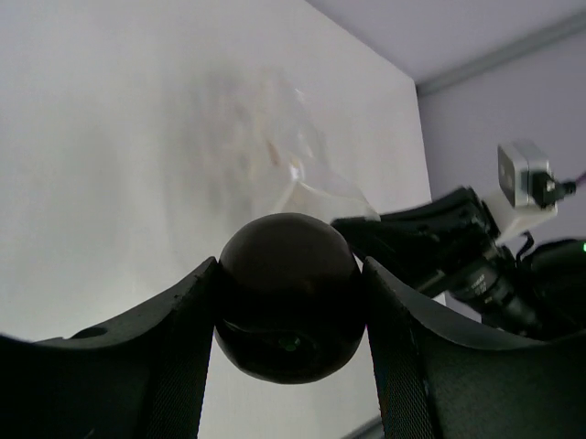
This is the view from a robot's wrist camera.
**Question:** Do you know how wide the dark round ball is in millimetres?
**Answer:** 50mm

